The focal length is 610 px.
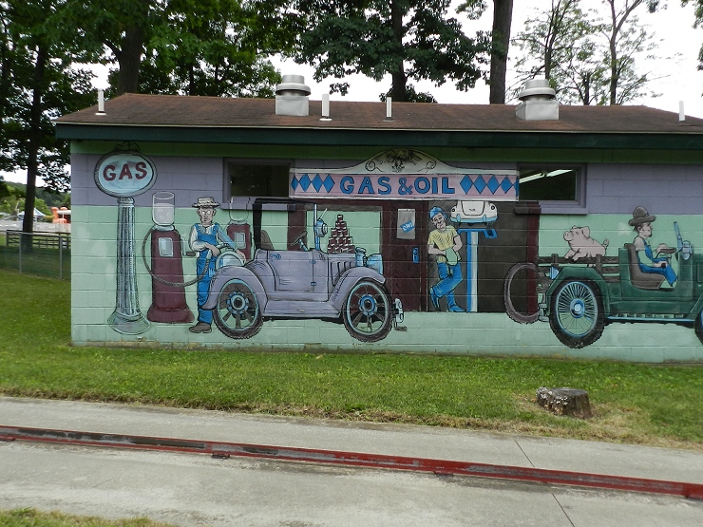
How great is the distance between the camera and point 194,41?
18674 mm

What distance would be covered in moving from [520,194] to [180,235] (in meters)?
5.63

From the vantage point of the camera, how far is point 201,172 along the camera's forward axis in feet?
32.2

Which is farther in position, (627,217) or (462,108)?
(462,108)

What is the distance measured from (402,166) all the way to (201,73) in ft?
72.2

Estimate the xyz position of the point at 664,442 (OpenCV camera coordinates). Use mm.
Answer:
(3174, 1813, 6254)

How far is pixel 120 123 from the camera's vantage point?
9405mm

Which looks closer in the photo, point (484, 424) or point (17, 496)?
point (17, 496)

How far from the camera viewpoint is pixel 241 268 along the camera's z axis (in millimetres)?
9854

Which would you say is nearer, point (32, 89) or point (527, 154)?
point (527, 154)

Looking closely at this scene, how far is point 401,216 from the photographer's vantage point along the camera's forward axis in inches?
393

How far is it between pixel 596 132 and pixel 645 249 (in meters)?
2.09

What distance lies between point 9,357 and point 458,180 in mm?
7358

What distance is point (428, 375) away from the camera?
27.8 feet

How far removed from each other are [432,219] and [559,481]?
17.9 ft

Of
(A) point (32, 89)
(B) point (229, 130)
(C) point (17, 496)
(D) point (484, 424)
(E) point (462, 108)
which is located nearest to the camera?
(C) point (17, 496)

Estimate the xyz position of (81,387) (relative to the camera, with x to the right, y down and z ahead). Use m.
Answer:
(-3.21, 1.48, 7.09)

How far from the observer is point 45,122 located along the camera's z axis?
94.3ft

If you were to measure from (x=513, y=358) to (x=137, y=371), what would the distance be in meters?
5.85

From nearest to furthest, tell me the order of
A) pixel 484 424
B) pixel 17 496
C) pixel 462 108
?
pixel 17 496 < pixel 484 424 < pixel 462 108

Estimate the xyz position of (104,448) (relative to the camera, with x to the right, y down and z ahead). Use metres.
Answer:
(-2.26, 1.69, 5.47)

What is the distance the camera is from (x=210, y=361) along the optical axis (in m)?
8.88

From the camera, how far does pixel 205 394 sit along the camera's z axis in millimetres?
6957
